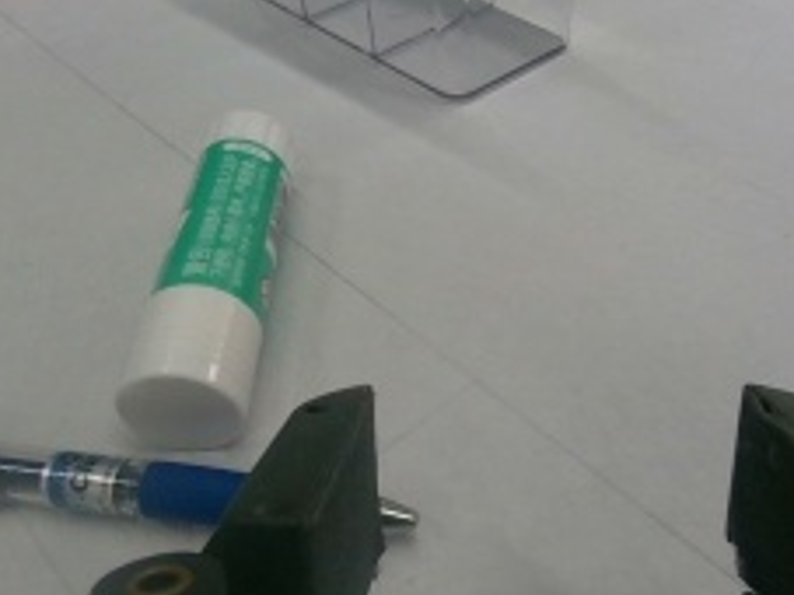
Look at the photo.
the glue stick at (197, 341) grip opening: 23 mm
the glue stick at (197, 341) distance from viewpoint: 155 mm
